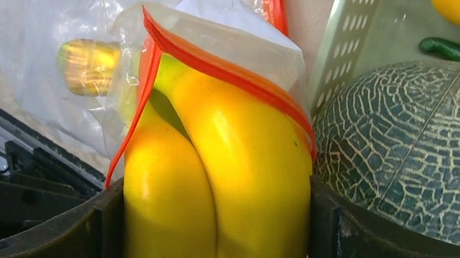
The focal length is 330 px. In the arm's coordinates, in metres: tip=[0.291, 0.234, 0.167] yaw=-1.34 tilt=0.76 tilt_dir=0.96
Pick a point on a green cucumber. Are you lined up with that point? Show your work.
Green cucumber: pixel (445, 48)
Spot straight below the gripper: (217, 182)
Error right in the image ≈ 0.080 m
Error up in the image ≈ 0.054 m
Image right, in the arm's axes = (cos(yaw), sin(yaw)) = (cos(-1.34), sin(-1.34)) = (0.229, -0.973)
Image up, in the arm's axes = (-sin(yaw), cos(yaw)) = (0.973, 0.229)
Move = error right * image right + error up * image up = 0.080 * (0.229, -0.973) + 0.054 * (0.973, 0.229) = (0.071, -0.065) m
New position = tip + move = (0.291, 0.234) + (0.071, -0.065) = (0.362, 0.169) m
Length of the move = sqrt(0.071^2 + (-0.065)^2) = 0.096 m
Lined up (within 0.02 m)? 0.096 >= 0.02, so no
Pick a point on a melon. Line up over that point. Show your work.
Melon: pixel (399, 132)
Spot straight below the gripper: (217, 182)
Error right in the image ≈ 0.066 m
Error up in the image ≈ 0.024 m
Image right, in the arm's axes = (cos(yaw), sin(yaw)) = (cos(-1.34), sin(-1.34)) = (0.229, -0.973)
Image up, in the arm's axes = (-sin(yaw), cos(yaw)) = (0.973, 0.229)
Move = error right * image right + error up * image up = 0.066 * (0.229, -0.973) + 0.024 * (0.973, 0.229) = (0.038, -0.059) m
New position = tip + move = (0.291, 0.234) + (0.038, -0.059) = (0.329, 0.175) m
Length of the move = sqrt(0.038^2 + (-0.059)^2) = 0.070 m
Already lined up (within 0.02 m)? 0.070 >= 0.02, so no
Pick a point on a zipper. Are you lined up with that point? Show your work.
Zipper: pixel (161, 40)
Spot straight below the gripper: (217, 182)
Error right in the image ≈ -0.008 m
Error up in the image ≈ 0.062 m
Image right, in the arm's axes = (cos(yaw), sin(yaw)) = (cos(-1.34), sin(-1.34)) = (0.229, -0.973)
Image up, in the arm's axes = (-sin(yaw), cos(yaw)) = (0.973, 0.229)
Move = error right * image right + error up * image up = -0.008 * (0.229, -0.973) + 0.062 * (0.973, 0.229) = (0.058, 0.022) m
New position = tip + move = (0.291, 0.234) + (0.058, 0.022) = (0.349, 0.256) m
Length of the move = sqrt(0.058^2 + 0.022^2) = 0.062 m
Lined up (within 0.02 m)? 0.062 >= 0.02, so no
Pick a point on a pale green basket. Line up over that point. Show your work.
Pale green basket: pixel (384, 13)
Spot straight below the gripper: (217, 182)
Error right in the image ≈ 0.040 m
Error up in the image ≈ 0.076 m
Image right, in the arm's axes = (cos(yaw), sin(yaw)) = (cos(-1.34), sin(-1.34)) = (0.229, -0.973)
Image up, in the arm's axes = (-sin(yaw), cos(yaw)) = (0.973, 0.229)
Move = error right * image right + error up * image up = 0.040 * (0.229, -0.973) + 0.076 * (0.973, 0.229) = (0.083, -0.022) m
New position = tip + move = (0.291, 0.234) + (0.083, -0.022) = (0.374, 0.212) m
Length of the move = sqrt(0.083^2 + (-0.022)^2) = 0.086 m
Already lined up (within 0.02 m)? 0.086 >= 0.02, so no
